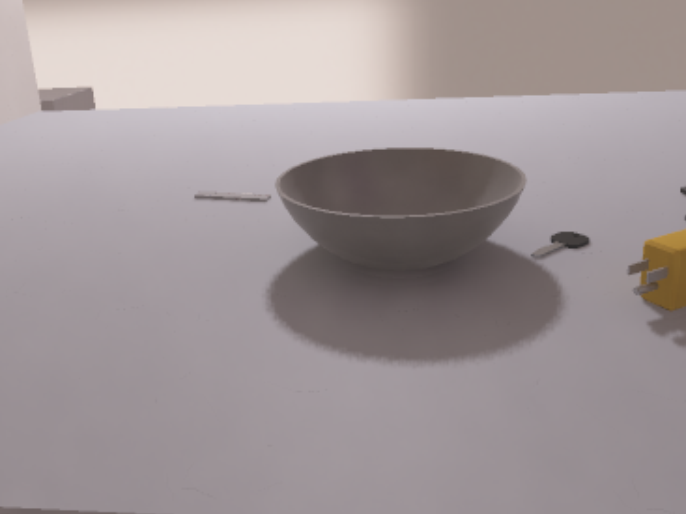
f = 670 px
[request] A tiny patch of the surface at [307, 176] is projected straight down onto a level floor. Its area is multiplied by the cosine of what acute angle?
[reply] 66 degrees.
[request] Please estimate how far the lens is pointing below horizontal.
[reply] 23 degrees.
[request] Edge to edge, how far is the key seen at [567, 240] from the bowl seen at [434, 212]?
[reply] 3.1 centimeters.
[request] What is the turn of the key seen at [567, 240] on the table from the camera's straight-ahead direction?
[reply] 53 degrees.
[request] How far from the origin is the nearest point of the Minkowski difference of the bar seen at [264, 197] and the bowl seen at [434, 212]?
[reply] 9.5 centimeters.
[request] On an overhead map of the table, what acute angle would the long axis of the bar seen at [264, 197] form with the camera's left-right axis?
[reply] 16 degrees.
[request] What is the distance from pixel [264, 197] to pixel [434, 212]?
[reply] 17.0 centimeters.
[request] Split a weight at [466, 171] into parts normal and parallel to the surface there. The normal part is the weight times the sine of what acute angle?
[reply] 26 degrees.
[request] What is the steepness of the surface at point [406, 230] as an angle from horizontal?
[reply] 66 degrees.
